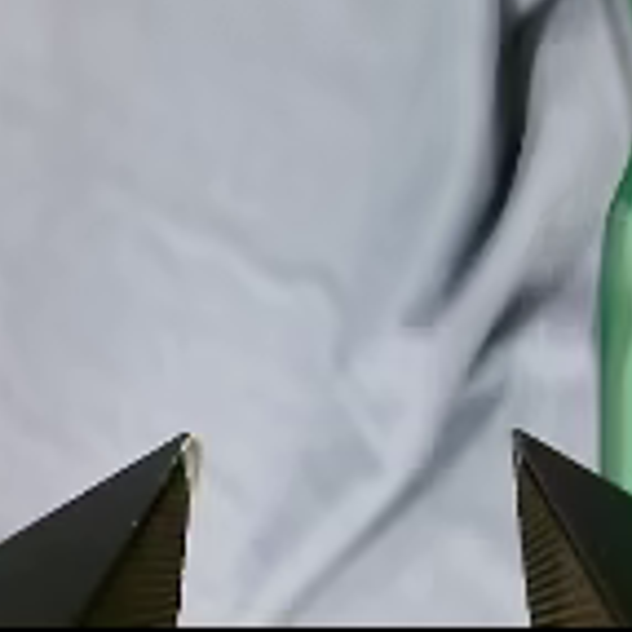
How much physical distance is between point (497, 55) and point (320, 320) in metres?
0.101

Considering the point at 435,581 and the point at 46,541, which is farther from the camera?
the point at 435,581

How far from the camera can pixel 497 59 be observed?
0.283 metres

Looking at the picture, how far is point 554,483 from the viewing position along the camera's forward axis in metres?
0.152

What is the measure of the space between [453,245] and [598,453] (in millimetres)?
76

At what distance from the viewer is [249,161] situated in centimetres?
32.5

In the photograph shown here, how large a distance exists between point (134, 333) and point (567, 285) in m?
0.154

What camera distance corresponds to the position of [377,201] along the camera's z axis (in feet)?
1.025

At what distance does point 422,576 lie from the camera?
1.134 feet

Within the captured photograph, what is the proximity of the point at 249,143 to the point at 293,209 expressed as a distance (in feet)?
0.084

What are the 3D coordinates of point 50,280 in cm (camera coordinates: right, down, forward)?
(-9.8, -1.3, 37.1)

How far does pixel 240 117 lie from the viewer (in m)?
0.323

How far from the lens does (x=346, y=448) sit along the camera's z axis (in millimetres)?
339

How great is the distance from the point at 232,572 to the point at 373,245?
0.142 m

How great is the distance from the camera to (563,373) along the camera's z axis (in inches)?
12.02

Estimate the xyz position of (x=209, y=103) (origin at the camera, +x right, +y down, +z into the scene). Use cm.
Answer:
(-3.4, -6.8, 32.5)

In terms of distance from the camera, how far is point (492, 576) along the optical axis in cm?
33.5

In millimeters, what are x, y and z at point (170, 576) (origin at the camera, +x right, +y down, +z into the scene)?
(-22, 39, 152)

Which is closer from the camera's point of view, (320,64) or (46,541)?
(46,541)

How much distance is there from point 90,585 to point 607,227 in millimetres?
210
